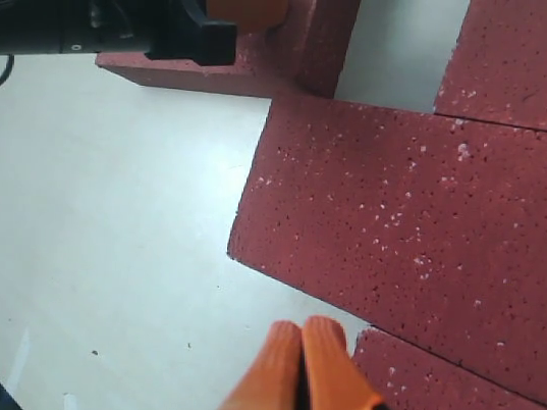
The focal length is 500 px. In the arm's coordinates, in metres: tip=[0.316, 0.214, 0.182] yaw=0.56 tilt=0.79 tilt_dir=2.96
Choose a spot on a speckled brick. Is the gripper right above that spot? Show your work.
Speckled brick: at (478, 240)
Spot straight below the gripper: (484, 330)
Offset right in the picture: about -0.002 m
Offset up in the picture: about 0.042 m
Picture right, in the arm's axes = (cos(yaw), sin(yaw)) = (cos(0.56), sin(0.56)) = (0.847, 0.531)
Picture up, in the arm's axes = (-sin(yaw), cos(yaw)) = (-0.531, 0.847)
Move = offset right * picture right + offset up * picture up = -0.002 * (0.847, 0.531) + 0.042 * (-0.531, 0.847) = (-0.024, 0.035) m
Target = tip + move = (0.316, 0.214) + (-0.024, 0.035) = (0.292, 0.249) m
Length of the move = sqrt((-0.024)^2 + 0.035^2) = 0.042 m
Lined up (within 0.02 m)? 0.042 >= 0.02, so no
